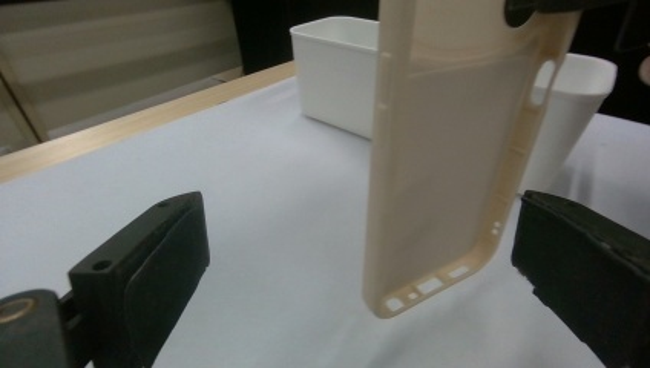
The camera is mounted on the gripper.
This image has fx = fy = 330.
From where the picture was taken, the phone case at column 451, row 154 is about 14.1 centimetres away.
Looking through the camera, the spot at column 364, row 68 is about 29.9 centimetres away.
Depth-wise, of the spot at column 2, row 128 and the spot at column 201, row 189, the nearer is the spot at column 201, row 189.
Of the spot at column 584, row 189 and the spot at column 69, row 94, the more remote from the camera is the spot at column 69, row 94.
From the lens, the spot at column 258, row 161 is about 31.6 centimetres away.
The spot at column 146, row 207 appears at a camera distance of 26.1 centimetres.
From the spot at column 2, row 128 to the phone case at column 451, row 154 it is 147.5 centimetres.
